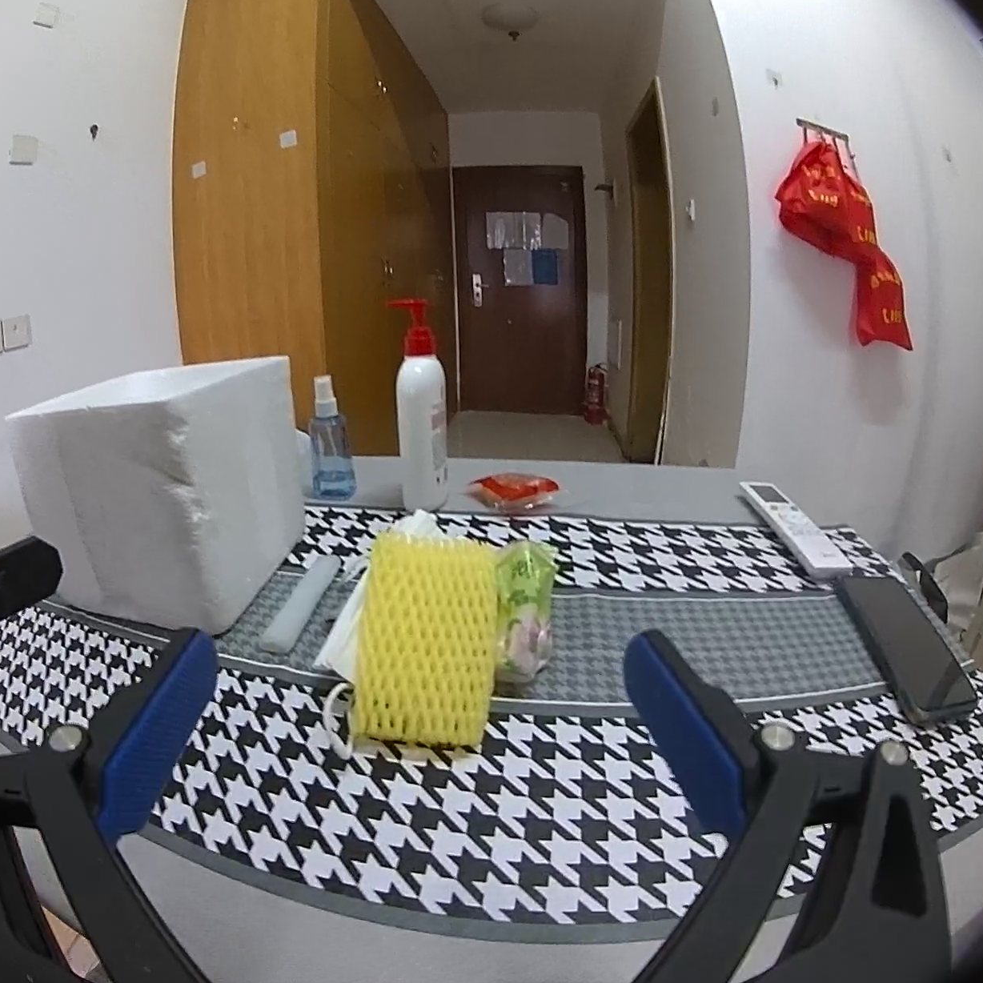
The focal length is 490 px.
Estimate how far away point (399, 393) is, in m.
0.432
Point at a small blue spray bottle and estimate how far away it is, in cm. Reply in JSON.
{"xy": [333, 451], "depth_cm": 50.4}
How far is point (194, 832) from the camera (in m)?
0.164
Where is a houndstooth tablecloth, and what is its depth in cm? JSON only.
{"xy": [499, 812], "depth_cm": 17.9}
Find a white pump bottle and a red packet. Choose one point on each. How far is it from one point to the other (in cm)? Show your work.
White pump bottle: at (421, 427), depth: about 43.8 cm
Red packet: at (513, 491), depth: about 45.7 cm
Offset in the image plane: about 10.4 cm
Depth offset = 45.7 - 43.8 = 1.9 cm
Total distance = sqrt(offset in the image plane^2 + depth offset^2) = sqrt(10.4^2 + 1.9^2) = 10.6 cm
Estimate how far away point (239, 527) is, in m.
0.319
